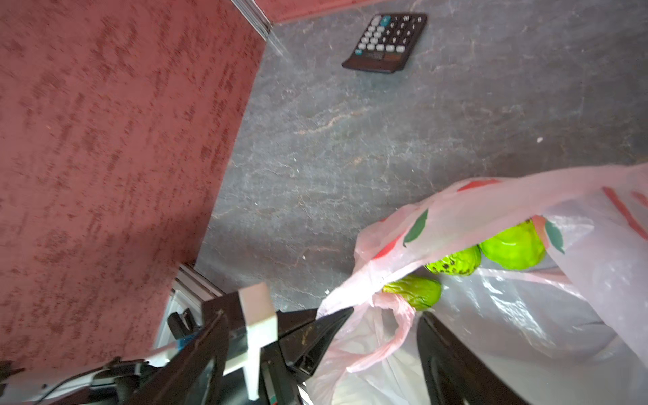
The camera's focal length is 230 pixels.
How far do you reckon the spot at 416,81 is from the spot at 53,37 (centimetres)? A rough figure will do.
~65 centimeters.
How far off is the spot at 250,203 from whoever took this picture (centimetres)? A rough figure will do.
~58 centimeters.
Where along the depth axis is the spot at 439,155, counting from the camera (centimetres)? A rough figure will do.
~38 centimeters.
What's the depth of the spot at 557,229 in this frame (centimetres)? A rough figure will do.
~20 centimeters.
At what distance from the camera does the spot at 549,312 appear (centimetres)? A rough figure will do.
~28 centimeters.
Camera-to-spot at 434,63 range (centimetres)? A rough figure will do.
~42 centimeters.
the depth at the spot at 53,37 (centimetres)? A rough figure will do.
~40 centimeters.
